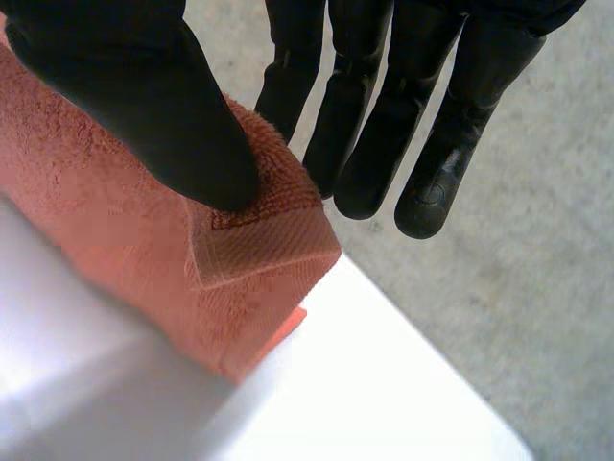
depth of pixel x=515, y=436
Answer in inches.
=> Around 24 inches
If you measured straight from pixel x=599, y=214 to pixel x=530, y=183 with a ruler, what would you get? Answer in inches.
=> Around 4 inches
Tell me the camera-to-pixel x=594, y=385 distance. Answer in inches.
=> Around 22 inches
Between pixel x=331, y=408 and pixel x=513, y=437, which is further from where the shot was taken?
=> Pixel x=513, y=437
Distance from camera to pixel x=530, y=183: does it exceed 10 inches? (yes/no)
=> Yes
